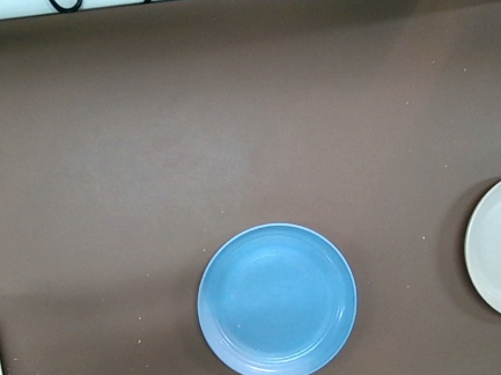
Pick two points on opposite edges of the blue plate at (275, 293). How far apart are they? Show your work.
Real span ≈ 19.6 cm
Edges: (198, 302), (355, 302)
Span in the image = 355 - 198 = 157 px
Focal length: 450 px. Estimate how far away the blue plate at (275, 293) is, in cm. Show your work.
Distance = focal length × real span / span in the image = 450 × 19.6 / 157 = 56.2 cm
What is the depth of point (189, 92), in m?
0.557
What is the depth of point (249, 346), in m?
0.570
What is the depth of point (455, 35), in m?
0.571
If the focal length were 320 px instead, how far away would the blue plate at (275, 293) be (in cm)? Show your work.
Distance = focal length × real span / span in the image = 320 × 19.6 / 157 = 39.9 cm
